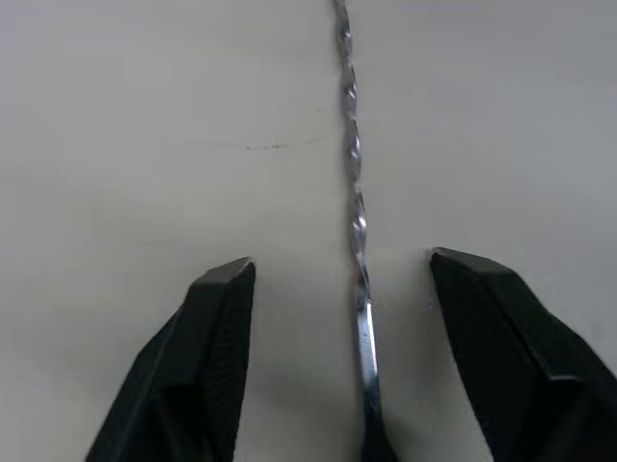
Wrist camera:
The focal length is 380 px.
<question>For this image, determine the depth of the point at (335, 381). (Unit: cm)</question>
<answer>9.7 centimetres or so.</answer>
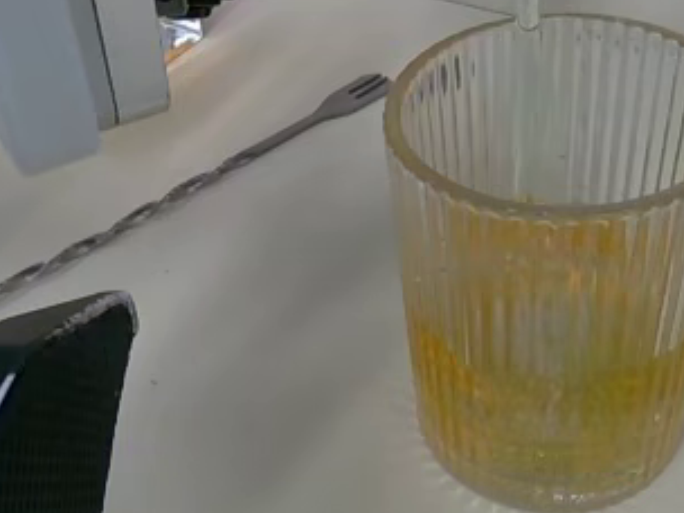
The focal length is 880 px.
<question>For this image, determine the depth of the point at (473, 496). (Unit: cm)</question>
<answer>21.6 centimetres or so.</answer>
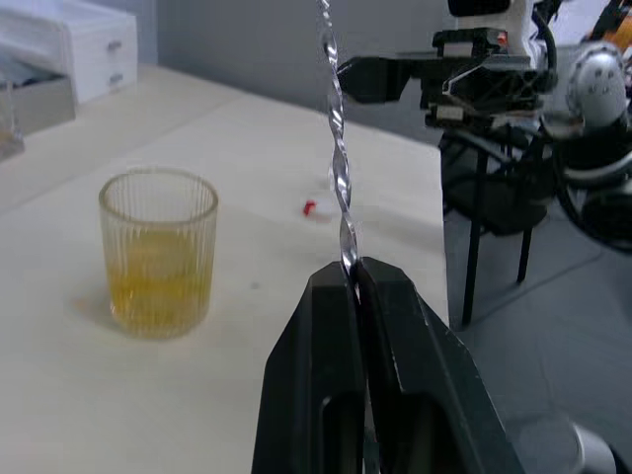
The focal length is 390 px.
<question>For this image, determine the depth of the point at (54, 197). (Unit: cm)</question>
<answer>36.9 centimetres or so.</answer>
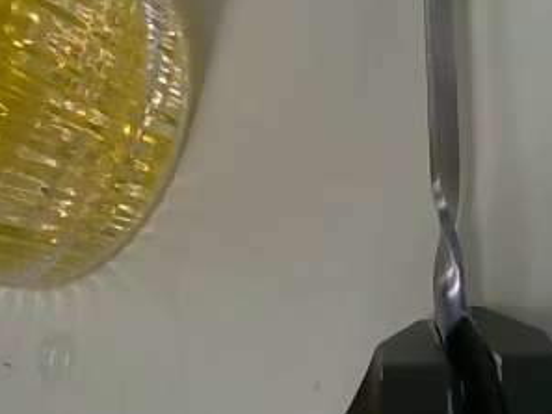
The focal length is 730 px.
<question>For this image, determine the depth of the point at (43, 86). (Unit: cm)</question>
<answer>11.9 centimetres or so.</answer>
